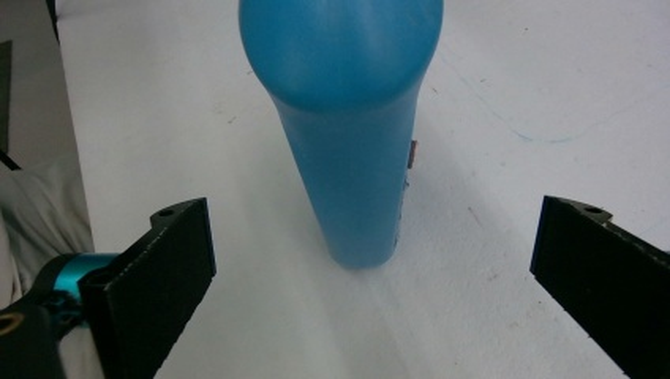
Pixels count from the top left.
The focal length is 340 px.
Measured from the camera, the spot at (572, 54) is 27.3 centimetres away.
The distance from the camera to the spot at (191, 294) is 8.7 centimetres.
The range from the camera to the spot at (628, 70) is 26.1 centimetres.
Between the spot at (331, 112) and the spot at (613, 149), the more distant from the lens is the spot at (613, 149).
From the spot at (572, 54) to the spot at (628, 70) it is 4.0 centimetres.
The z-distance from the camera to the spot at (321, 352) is 19.4 centimetres.
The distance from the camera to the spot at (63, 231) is 38.2 centimetres.
